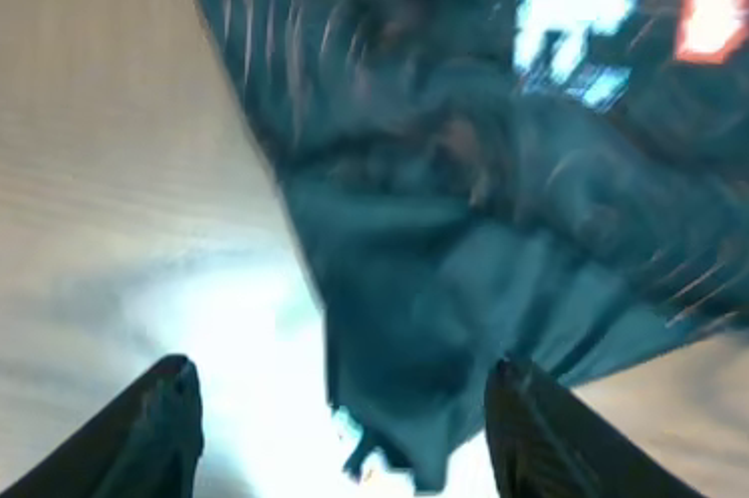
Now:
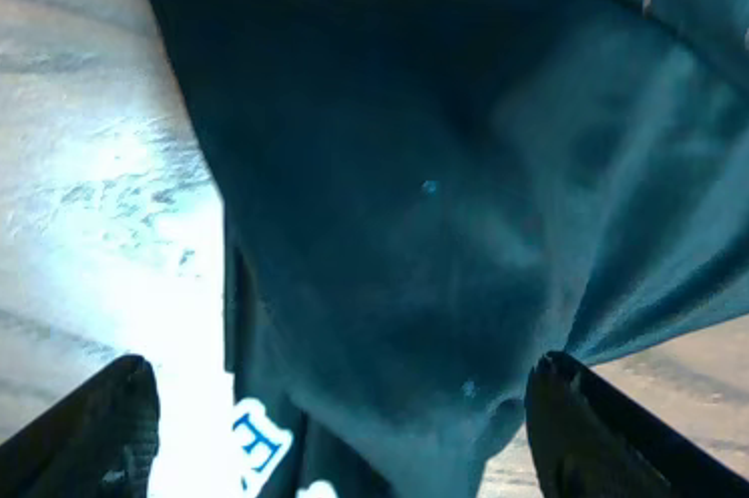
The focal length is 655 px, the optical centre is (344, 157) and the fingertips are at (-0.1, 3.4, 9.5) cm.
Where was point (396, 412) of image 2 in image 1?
[402, 413]
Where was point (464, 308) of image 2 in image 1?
[435, 363]
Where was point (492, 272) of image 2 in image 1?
[446, 346]
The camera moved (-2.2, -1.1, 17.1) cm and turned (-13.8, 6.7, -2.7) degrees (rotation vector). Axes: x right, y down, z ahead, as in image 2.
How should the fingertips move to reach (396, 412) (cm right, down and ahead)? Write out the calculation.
Match in image 1: (402, 413)
Lens distortion: small
Without the rotation = (402, 413) rotated by (13.8, -6.7, 2.7) degrees = (316, 244)
Parallax in y = 244 − 412 = -168 px
Pixels from centre = 244 − 157 = 87 px
Depth = (focal length × move down − pixels from centre × move ahead) / parallax = (655 × (-1.1) − 87 × 17.1) / (-168) = (-720.5 − 1487.7) / (-168) = -2208.2 / (-168) = 13.1 cm
Right of the camera = (x − centre x) × depth / focal length = (396 − 344) × 13.1 / 655 = 1.0 cm
Down from the camera = (y − centre y) × depth / focal length = (412 − 157) × 13.1 / 655 = 5.1 cm
Offset = (right, down, depth) − fingertips = (1.0, 5.1, 13.1) − (-0.1, 3.4, 9.5) = (1.1, 1.7, 3.6) cm
Would the fingertips close on that exact spot? no
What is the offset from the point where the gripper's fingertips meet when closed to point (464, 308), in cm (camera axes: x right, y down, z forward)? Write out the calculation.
Match in image 1: (435, 363)
Lens distortion: small
Without the rotation = (435, 363) rotated by (13.8, -6.7, 2.7) degrees = (350, 200)
Parallax in x = 350 − 464 = -114 px
Pixels from centre = 350 − 344 = 6 px
Depth = (focal length × move right − pixels from centre × move ahead) / parallax = (655 × (-2.2) − 6 × 17.1) / (-114) = (-1441 − 102.6) / (-114) = -1543.6 / (-114) = 13.5 cm
Right of the camera = (x − centre x) × depth / focal length = (464 − 344) × 13.5 / 655 = 2.5 cm
Down from the camera = (y − centre y) × depth / focal length = (308 − 157) × 13.5 / 655 = 3.1 cm
Offset = (right, down, depth) − fingertips = (2.5, 3.1, 13.5) − (-0.1, 3.4, 9.5) = (2.6, -0.3, 4.0) cm
Would the fingertips close on that exact spot? no
